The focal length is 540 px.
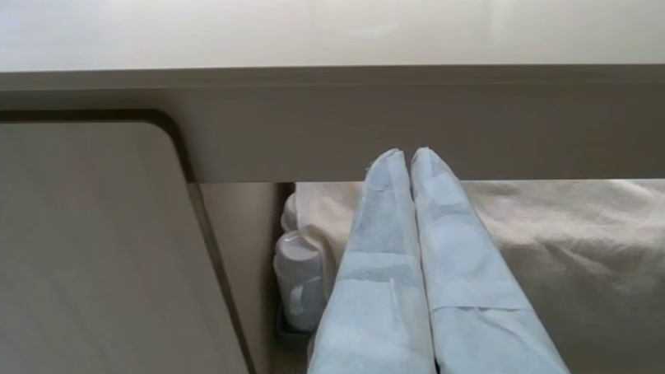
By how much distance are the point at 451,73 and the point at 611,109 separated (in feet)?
0.38

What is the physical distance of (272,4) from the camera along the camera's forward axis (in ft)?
1.37

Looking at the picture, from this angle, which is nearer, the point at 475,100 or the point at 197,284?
the point at 475,100

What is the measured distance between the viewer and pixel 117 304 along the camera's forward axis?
1.690 feet

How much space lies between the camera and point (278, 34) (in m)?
0.38

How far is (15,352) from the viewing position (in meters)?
0.59

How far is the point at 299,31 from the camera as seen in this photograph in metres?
0.38

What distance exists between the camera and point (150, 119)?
0.37 m

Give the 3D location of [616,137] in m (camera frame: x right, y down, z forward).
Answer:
(0.204, -0.035, 0.369)

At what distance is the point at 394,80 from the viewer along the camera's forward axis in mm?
346

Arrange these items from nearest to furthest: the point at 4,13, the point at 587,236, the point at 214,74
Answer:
the point at 214,74 < the point at 4,13 < the point at 587,236

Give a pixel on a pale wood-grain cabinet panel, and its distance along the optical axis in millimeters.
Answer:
(24, 288), 504 millimeters

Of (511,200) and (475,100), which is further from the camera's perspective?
(511,200)

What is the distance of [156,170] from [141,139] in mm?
29

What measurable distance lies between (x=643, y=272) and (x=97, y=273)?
60.5cm

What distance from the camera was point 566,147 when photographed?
1.240ft

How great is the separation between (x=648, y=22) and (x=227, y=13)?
309 mm

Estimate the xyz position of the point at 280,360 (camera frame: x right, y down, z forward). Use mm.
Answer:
(-70, 238, 733)
